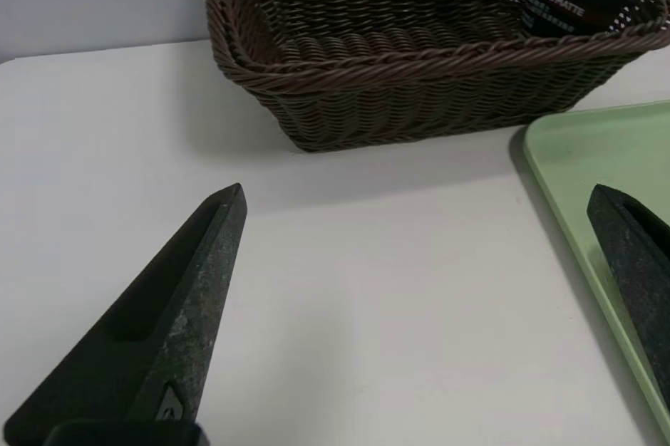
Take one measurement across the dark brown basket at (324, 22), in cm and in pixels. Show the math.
Real span: about 25.8 cm
Opposite edges: (214, 54), (641, 54)
Span in the image = 641 - 214 = 427 px
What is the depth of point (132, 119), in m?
0.36
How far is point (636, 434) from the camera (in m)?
0.23
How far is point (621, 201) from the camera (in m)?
0.11
